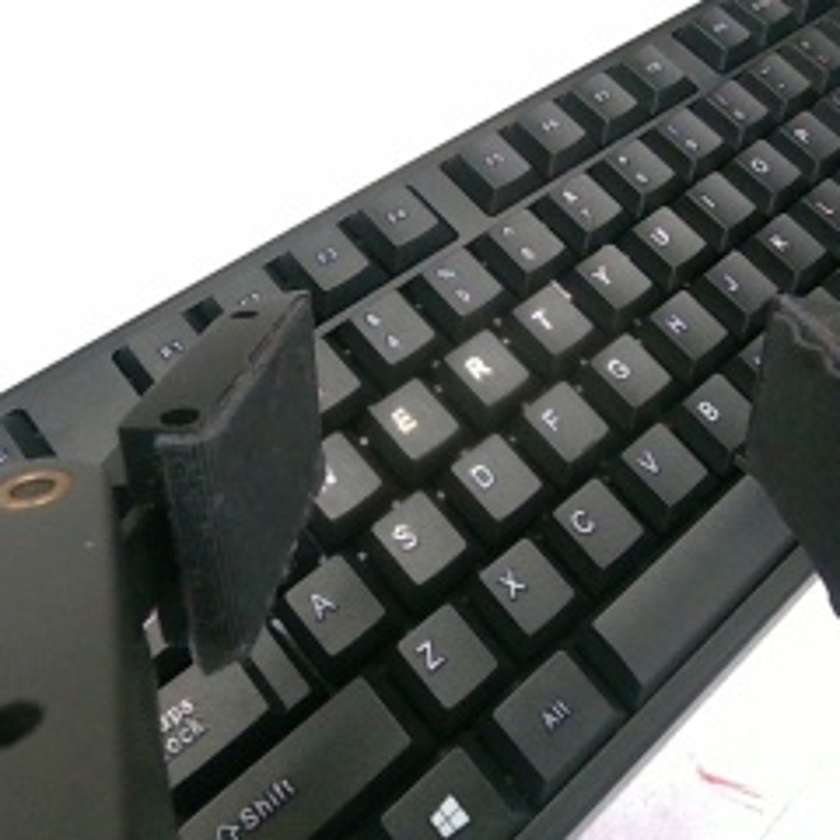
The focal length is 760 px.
Across, is the key seen at (554, 719) bigger than 3 centimeters? True or false?
Answer:
False.
What's the depth to the key seen at (554, 719), in centimeters? Round it.
Answer:
13 centimeters.
